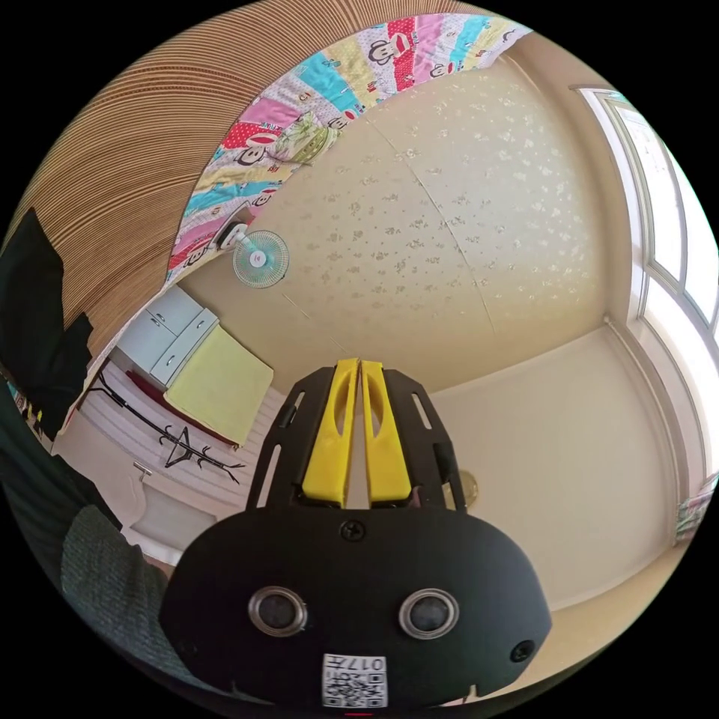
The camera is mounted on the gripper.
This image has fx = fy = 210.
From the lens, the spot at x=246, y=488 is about 84.8 in away.
